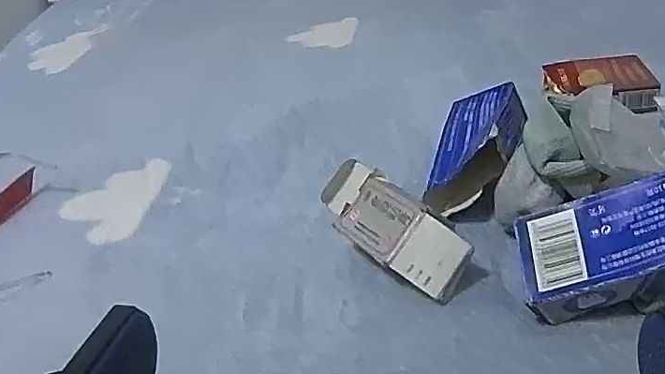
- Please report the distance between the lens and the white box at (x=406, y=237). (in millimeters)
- About 287 millimeters.
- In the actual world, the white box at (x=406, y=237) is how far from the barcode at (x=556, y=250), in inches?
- About 3.0 inches.
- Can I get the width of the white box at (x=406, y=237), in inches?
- About 1.5 inches.
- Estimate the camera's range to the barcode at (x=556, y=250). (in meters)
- About 0.266 meters.
